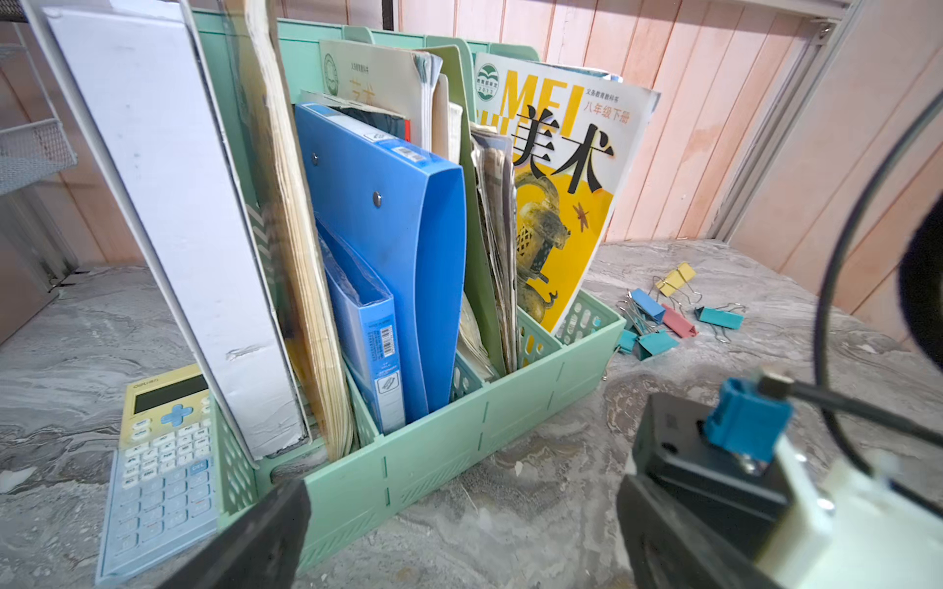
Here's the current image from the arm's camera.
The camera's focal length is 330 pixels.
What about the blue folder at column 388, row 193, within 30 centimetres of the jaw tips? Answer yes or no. yes
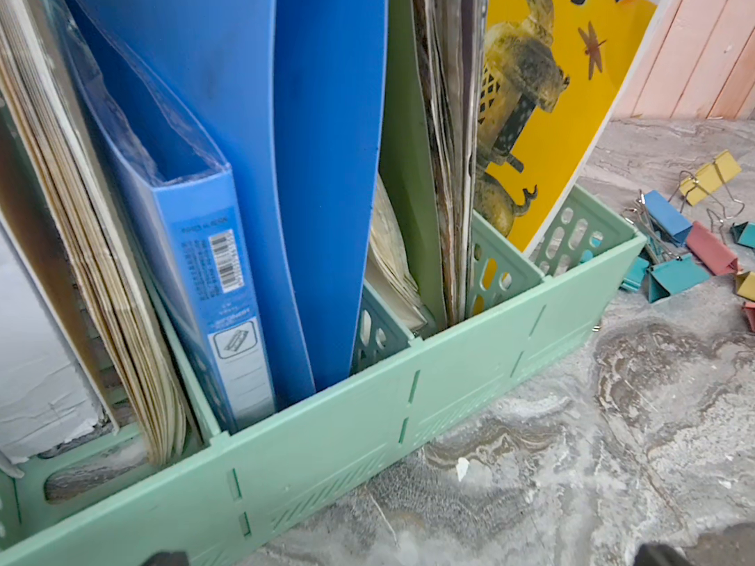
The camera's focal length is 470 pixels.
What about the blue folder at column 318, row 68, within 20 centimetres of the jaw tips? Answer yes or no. yes
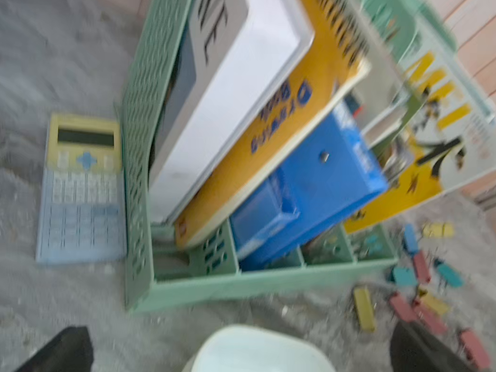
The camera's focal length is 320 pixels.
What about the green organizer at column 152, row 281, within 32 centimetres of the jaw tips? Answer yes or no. yes
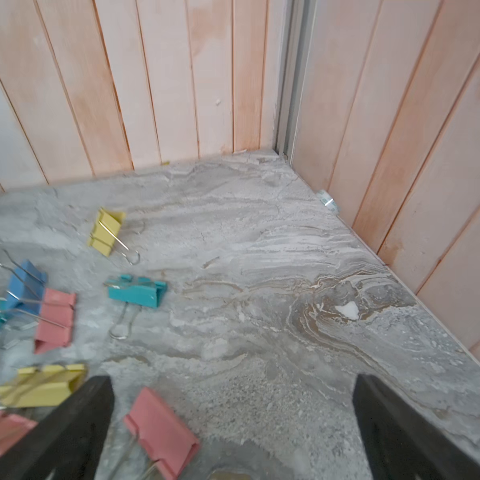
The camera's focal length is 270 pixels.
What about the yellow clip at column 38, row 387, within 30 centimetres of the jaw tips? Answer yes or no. yes
